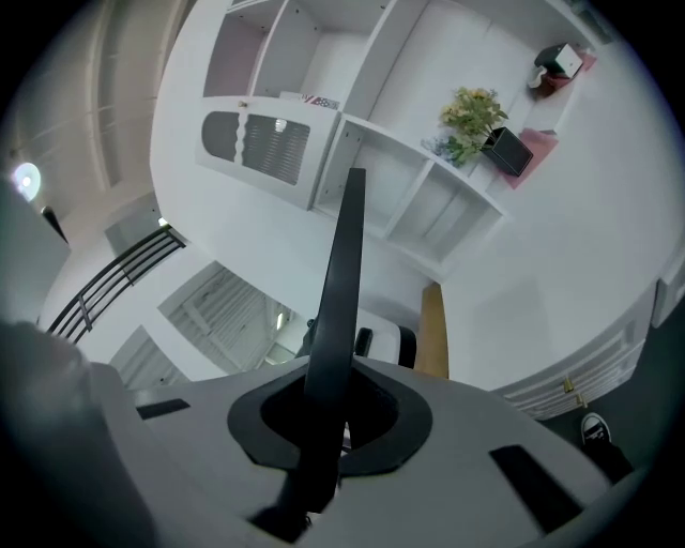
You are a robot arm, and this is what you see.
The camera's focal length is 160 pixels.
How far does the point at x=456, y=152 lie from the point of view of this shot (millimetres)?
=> Approx. 389 mm.
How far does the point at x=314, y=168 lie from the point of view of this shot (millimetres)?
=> Approx. 425 mm.
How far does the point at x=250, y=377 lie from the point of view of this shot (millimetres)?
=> Approx. 72 mm.
